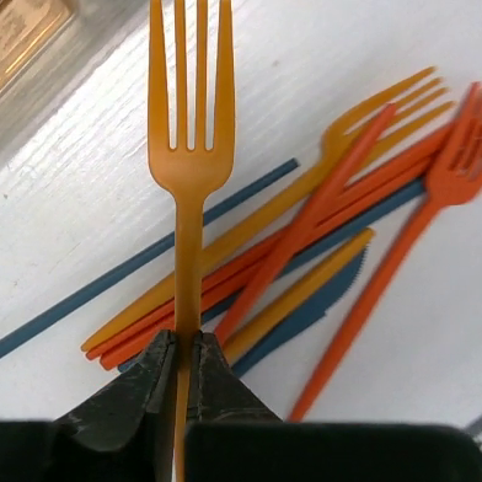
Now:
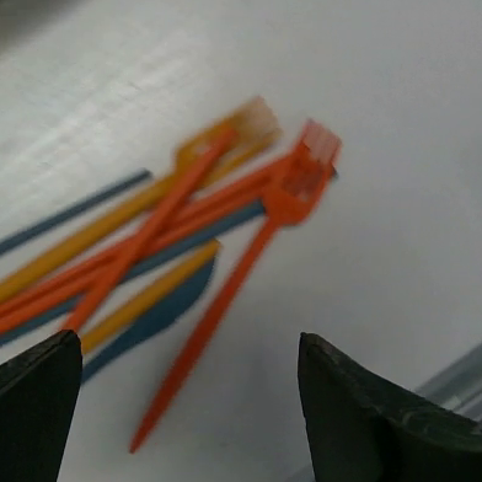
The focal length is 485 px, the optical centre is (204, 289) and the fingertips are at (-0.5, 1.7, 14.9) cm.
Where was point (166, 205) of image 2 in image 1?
[322, 193]
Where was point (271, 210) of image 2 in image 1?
[433, 189]
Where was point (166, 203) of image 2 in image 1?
[321, 191]
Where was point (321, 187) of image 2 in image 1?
out of view
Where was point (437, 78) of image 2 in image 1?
out of view
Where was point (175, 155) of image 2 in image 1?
[326, 141]
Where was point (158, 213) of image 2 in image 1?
[313, 201]
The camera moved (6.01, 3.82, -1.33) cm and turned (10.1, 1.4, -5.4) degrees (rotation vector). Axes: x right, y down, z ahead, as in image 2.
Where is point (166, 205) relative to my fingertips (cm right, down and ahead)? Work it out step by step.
Match in image 1: (322, 193)
Lens distortion: small
Corrected for the turn = (322, 193) rotated by (-10.1, -1.4, 5.4) degrees = (312, 291)
Disparity in x = 312 - 166 = 146 px
Pixels from centre = 312 - 204 = 108 px
Depth = (focal length · move right - pixels from centre · move ahead) / disparity = (485 · 6.01 - 108 · (-1.33)) / 146 = (2914.85 - (-143.64)) / 146 = 3058.49 / 146 = 20.9 cm
Right of the camera = (x - centre x) · depth / focal length = (166 - 204) · 20.9 / 485 = -1.6 cm
Down from the camera = (y - centre y) · depth / focal length = (205 - 289) · 20.9 / 485 = -3.6 cm
Offset = (right, down, depth) - fingertips = (-1.6, -3.6, 20.9) - (-0.5, 1.7, 14.9) = (-1.1, -5.3, 6.0) cm
Is that point where the fingertips would close? no
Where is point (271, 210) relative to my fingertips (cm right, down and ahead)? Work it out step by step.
Match in image 1: (433, 189)
Lens distortion: small
Corrected for the turn = (433, 189) rotated by (-10.1, -1.4, 5.4) degrees = (419, 297)
Disparity in x = 419 - 271 = 148 px
Pixels from centre = 419 - 204 = 215 px
Depth = (focal length · move right - pixels from centre · move ahead) / disparity = (485 · 6.01 - 215 · (-1.33)) / 148 = (2914.85 - (-285.95)) / 148 = 3200.8 / 148 = 21.6 cm
Right of the camera = (x - centre x) · depth / focal length = (271 - 204) · 21.6 / 485 = 3.0 cm
Down from the camera = (y - centre y) · depth / focal length = (210 - 289) · 21.6 / 485 = -3.5 cm
Offset = (right, down, depth) - fingertips = (3.0, -3.5, 21.6) - (-0.5, 1.7, 14.9) = (3.5, -5.2, 6.7) cm
Is that point where the fingertips would close? no
